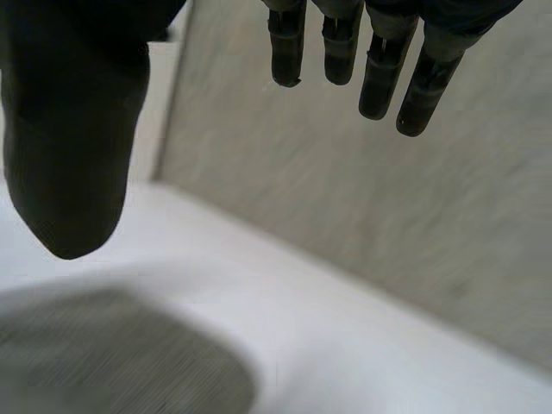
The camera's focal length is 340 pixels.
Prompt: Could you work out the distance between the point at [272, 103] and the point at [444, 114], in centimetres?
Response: Approximately 34.7 centimetres.

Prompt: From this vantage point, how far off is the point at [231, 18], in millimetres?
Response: Approximately 798 millimetres.

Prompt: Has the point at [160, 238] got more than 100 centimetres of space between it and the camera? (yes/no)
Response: No.

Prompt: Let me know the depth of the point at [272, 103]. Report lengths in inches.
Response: I'd say 29.4 inches.

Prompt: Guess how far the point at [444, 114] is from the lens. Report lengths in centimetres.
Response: Its depth is about 57.1 centimetres.

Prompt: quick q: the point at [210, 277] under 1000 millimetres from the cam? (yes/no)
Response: Yes.

